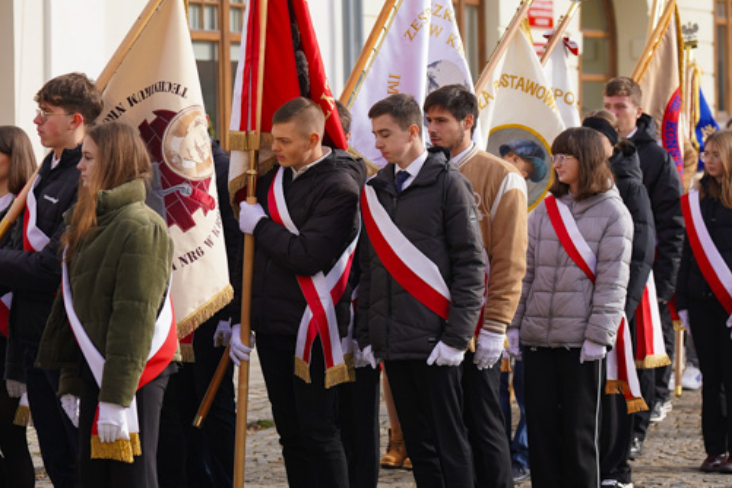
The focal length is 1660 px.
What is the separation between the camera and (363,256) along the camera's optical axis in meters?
6.39

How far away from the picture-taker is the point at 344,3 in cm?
1502

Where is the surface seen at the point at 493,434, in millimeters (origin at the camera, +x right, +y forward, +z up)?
(502, 6621, -754)

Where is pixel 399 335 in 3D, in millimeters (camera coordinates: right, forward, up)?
(125, 6247, -342)

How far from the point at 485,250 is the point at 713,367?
7.43 feet

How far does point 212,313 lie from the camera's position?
668 cm

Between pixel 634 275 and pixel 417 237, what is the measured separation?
174 centimetres

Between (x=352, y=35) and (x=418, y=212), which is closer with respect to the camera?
(x=418, y=212)

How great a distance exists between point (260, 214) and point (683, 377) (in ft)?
18.8

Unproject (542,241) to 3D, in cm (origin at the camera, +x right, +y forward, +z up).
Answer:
(76, 720, 1)

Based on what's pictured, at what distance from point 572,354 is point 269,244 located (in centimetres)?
151

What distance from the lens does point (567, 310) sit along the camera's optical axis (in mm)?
7054

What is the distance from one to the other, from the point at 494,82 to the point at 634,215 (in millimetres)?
1526

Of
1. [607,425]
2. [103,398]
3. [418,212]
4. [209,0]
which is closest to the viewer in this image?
[103,398]

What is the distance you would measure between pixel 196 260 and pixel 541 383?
1606 mm

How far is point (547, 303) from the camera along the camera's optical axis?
7.10 metres

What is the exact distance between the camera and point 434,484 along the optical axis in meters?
6.31

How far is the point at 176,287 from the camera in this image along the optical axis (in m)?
6.60

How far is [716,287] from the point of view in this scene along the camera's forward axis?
27.6ft

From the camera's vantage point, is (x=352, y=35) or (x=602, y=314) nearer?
(x=602, y=314)

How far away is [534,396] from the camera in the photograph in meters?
7.14

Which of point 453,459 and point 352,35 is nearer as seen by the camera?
point 453,459

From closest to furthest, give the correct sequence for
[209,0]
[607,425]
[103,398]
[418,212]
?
[103,398] < [418,212] < [607,425] < [209,0]
